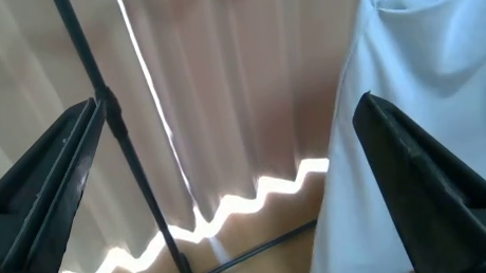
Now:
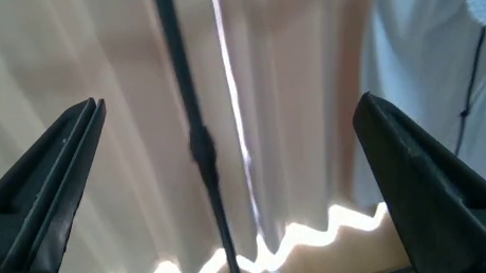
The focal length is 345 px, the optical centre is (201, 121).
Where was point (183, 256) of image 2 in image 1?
[129, 238]
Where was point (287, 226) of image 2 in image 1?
[222, 198]
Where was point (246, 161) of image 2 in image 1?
[169, 135]
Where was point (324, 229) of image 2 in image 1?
[253, 197]
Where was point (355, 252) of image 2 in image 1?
[281, 212]
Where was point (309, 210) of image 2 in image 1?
[239, 182]
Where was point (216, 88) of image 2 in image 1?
[132, 73]
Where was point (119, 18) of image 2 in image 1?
[37, 16]
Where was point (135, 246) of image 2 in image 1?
[82, 232]
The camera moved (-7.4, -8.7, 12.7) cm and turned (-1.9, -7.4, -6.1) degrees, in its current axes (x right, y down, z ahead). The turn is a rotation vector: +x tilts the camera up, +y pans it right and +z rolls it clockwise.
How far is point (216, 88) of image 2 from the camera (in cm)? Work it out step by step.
Match in image 1: (132, 73)
Lens distortion: small
Without the rotation = (132, 73) rotated by (1.9, 7.4, 6.1) degrees = (183, 58)
Shift in x = 183 − 216 = -33 px
Pixels from centre = 183 − 201 = -18 px
Depth = (focal length × move right − pixels from centre × move ahead) ÷ shift = (345 × (-7.4) − (-18) × 12.7) ÷ (-33) = (-2553 − (-228.6)) ÷ (-33) = -2324.4 ÷ (-33) = 70.4 cm
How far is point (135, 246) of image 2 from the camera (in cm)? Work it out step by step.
Match in image 1: (82, 232)
Lens distortion: small
Without the rotation = (82, 232) rotated by (1.9, 7.4, 6.1) degrees = (121, 205)
Shift in y = 205 − 246 = -41 px
Pixels from centre = 205 − 121 = 84 px
Depth = (focal length × move down − pixels from centre × move ahead) ÷ shift = (345 × (-8.7) − 84 × 12.7) ÷ (-41) = (-3001.5 − 1066.8) ÷ (-41) = -4068.3 ÷ (-41) = 99.2 cm
